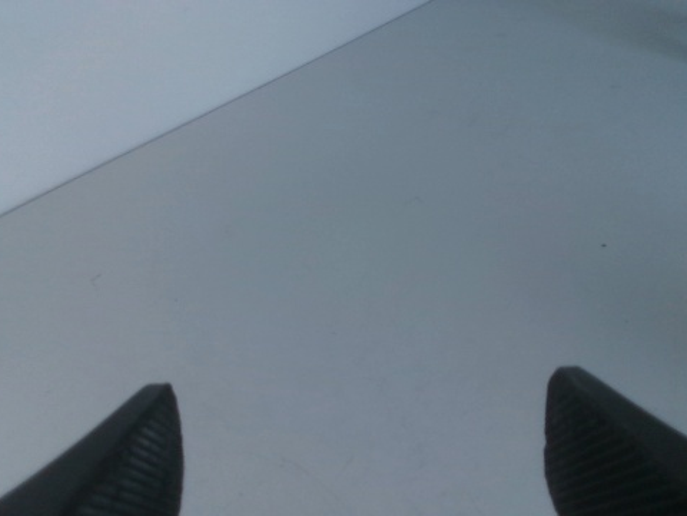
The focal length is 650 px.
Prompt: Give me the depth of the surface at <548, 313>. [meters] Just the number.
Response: 0.482

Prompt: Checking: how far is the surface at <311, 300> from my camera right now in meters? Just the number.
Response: 0.512

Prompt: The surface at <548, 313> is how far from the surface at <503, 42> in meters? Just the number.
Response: 0.322

